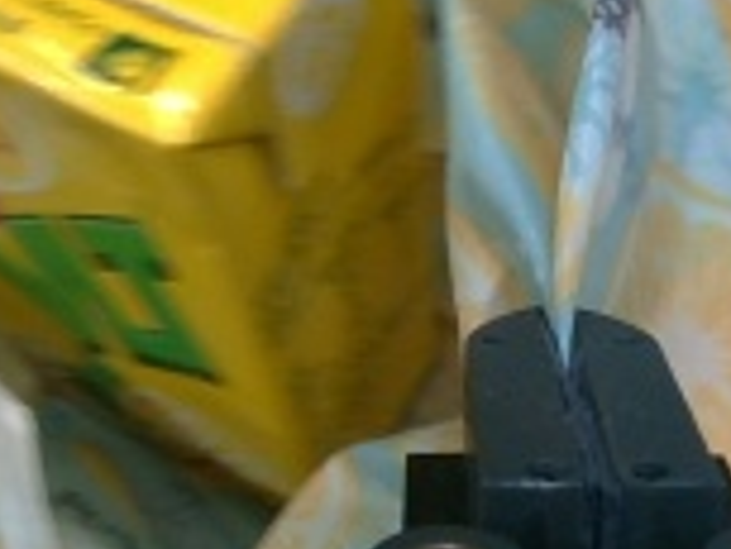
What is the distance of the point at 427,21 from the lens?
109 mm

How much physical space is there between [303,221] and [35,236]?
3.4 cm

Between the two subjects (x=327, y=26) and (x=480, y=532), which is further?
(x=327, y=26)

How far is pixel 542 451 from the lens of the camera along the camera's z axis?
3.18 inches

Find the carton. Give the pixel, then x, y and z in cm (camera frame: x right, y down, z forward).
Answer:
(97, 93), at (-2.4, -1.6, 9.7)

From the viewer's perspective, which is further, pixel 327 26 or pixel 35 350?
pixel 35 350

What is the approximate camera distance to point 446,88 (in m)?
0.120

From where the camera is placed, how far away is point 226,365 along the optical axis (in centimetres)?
13.7

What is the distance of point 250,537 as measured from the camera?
7.15 inches

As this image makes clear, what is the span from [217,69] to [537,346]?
0.039 meters

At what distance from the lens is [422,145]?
0.430ft

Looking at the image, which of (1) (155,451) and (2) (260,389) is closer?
(2) (260,389)

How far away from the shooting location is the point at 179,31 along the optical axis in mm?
99

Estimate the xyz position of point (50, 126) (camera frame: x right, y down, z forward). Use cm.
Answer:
(-3.0, -1.4, 10.4)

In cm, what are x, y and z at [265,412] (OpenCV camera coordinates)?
(-1.3, 1.9, 14.4)

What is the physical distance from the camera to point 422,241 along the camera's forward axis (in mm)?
159

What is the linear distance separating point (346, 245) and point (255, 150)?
27 mm
